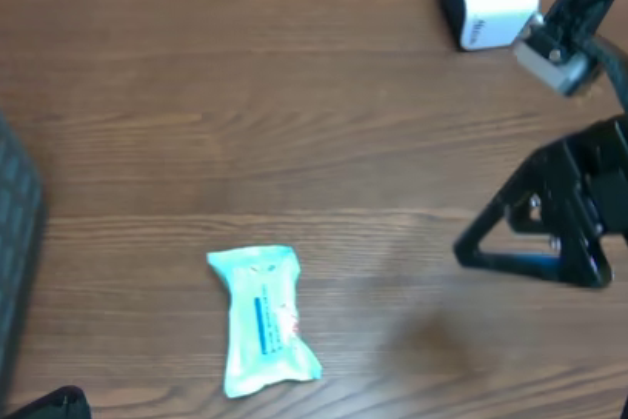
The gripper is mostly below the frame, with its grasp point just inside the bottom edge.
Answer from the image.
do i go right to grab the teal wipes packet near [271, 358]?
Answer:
Nope.
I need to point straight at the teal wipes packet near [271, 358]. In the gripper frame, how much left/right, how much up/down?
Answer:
Left by 0.060 m / down by 0.190 m.
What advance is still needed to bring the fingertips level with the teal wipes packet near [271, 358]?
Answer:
0.247 m.
